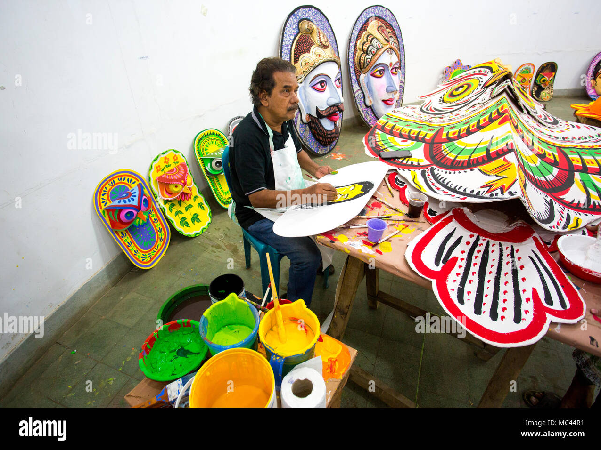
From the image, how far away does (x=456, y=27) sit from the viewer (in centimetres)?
615

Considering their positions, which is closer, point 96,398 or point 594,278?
point 594,278

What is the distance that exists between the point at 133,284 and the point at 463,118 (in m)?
2.89

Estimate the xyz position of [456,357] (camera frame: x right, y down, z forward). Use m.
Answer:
(1.00, 0.85, 1.79)

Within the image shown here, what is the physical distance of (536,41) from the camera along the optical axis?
7.12m

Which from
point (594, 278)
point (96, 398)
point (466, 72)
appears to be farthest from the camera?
point (466, 72)

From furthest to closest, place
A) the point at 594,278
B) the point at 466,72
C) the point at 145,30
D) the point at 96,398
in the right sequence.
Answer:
the point at 466,72, the point at 145,30, the point at 96,398, the point at 594,278

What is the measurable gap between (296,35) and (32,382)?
4169 mm

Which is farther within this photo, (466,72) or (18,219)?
(466,72)

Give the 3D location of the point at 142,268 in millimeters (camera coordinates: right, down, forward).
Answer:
(-1353, 367, 2389)

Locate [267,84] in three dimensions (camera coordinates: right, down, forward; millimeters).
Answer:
(-183, -796, 1571)

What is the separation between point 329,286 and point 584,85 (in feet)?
32.5

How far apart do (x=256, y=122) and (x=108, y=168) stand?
4.37 feet

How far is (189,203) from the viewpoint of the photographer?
9.38 ft

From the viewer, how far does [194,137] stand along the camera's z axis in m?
2.89

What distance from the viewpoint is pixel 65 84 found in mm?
1775

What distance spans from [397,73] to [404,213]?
446 cm

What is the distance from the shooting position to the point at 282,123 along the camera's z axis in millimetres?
1820

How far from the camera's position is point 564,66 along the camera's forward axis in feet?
24.0

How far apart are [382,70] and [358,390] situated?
4.70 meters

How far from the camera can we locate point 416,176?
1646mm

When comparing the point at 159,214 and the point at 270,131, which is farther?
the point at 159,214

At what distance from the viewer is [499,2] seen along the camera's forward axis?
20.7ft
